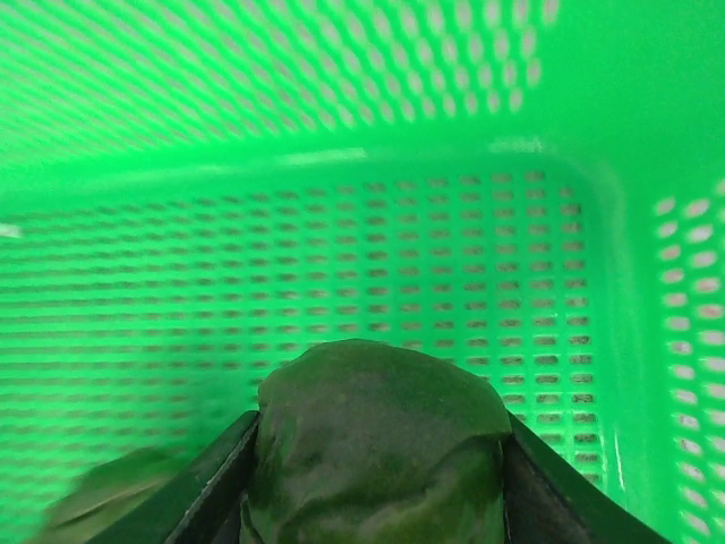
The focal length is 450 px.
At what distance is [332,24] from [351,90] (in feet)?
0.09

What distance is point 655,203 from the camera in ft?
0.44

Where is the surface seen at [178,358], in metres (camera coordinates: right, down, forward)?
(-0.076, 0.035, 0.177)

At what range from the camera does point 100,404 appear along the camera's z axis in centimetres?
18.2

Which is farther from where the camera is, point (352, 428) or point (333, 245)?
point (333, 245)

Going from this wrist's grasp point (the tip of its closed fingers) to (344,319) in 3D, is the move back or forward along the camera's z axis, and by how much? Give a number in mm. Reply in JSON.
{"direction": "forward", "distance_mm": 72}

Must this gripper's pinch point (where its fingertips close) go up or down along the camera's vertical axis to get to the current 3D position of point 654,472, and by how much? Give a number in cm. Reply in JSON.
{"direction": "down", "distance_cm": 2.8}

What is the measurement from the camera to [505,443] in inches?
3.11

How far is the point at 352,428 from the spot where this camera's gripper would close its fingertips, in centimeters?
2.3

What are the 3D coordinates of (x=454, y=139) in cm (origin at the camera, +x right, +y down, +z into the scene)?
(3.2, -4.9, 16.2)

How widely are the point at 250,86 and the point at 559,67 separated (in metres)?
0.09

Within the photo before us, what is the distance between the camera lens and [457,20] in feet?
0.39

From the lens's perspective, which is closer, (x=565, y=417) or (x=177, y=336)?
(x=565, y=417)

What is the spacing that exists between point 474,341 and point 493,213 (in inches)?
1.84

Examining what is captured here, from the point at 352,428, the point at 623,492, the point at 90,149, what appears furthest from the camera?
the point at 90,149

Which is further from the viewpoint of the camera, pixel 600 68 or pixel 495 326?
pixel 495 326

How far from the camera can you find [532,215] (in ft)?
0.52

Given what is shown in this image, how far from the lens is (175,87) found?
5.63 inches

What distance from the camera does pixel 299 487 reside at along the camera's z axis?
0.07 metres

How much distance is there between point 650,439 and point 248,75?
17.1 centimetres

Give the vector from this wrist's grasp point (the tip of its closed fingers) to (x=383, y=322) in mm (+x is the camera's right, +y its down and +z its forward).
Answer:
(4, -16, 70)

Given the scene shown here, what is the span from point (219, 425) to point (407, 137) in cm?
13.2

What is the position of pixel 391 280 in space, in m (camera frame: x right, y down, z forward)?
(0.009, 0.003, 0.165)

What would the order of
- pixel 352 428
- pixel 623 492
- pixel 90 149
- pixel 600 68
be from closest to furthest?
pixel 352 428
pixel 600 68
pixel 623 492
pixel 90 149

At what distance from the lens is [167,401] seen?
17.7 cm

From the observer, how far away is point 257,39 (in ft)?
0.41

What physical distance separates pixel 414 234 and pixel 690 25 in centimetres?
9.6
